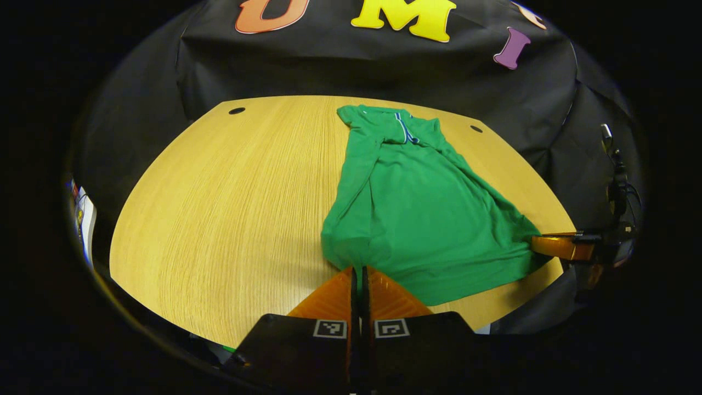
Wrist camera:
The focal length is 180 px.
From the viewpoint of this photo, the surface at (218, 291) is 4.9 inches away.
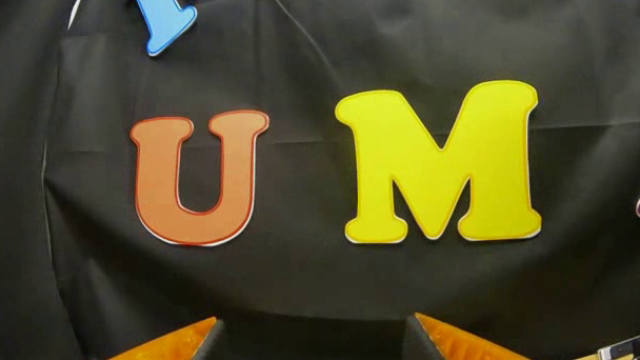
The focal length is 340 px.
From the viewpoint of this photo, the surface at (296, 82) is 20.3 inches away.
